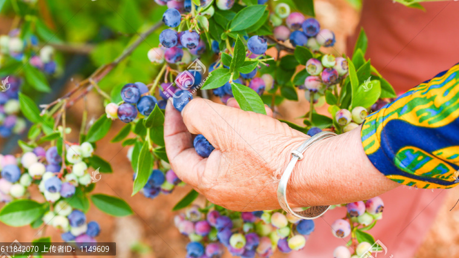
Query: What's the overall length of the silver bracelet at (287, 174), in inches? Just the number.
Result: 2.3
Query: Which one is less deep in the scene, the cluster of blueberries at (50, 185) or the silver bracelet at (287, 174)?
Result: silver bracelet
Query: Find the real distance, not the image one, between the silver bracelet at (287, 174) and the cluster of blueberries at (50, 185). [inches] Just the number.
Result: 7.8
